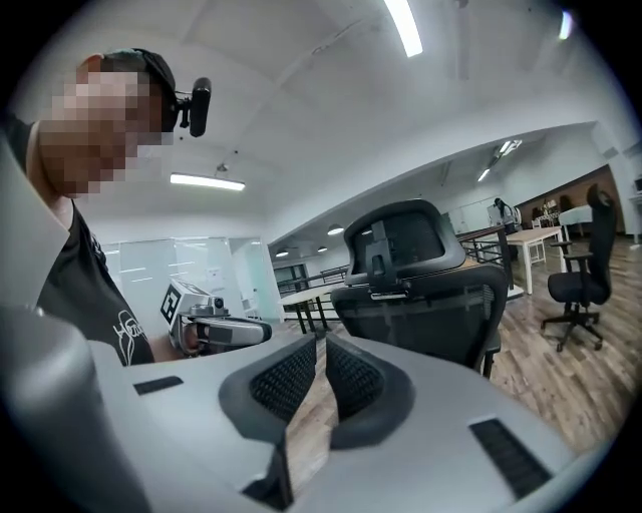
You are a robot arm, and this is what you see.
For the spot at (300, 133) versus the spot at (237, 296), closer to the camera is the spot at (300, 133).
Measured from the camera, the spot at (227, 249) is 3.05 meters away.
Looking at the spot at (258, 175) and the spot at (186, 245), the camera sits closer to the spot at (186, 245).
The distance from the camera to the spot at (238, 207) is 3.47 meters.
